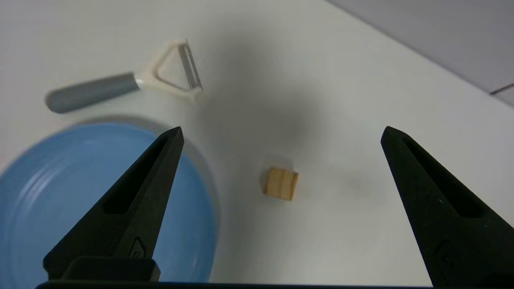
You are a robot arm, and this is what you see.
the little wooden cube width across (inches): 1.0
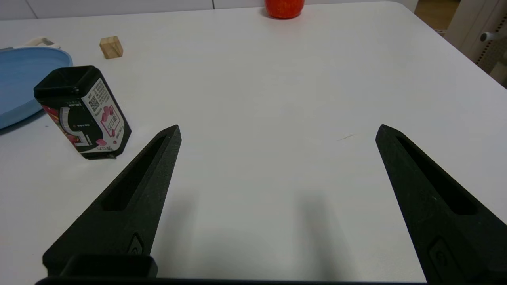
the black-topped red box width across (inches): 2.2
